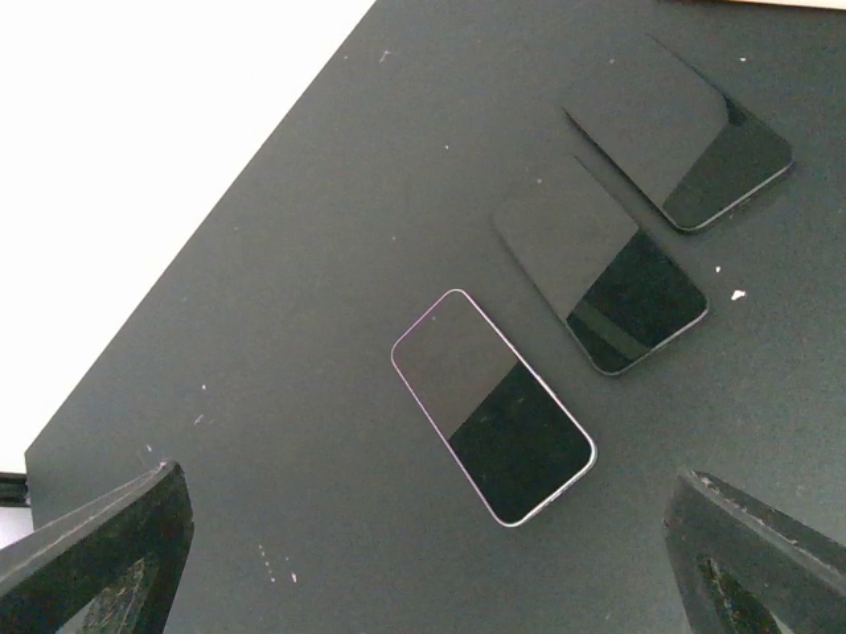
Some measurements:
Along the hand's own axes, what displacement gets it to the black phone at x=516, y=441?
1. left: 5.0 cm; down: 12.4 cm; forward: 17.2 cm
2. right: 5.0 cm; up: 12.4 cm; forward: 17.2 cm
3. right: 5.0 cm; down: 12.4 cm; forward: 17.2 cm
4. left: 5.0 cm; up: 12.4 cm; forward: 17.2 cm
3

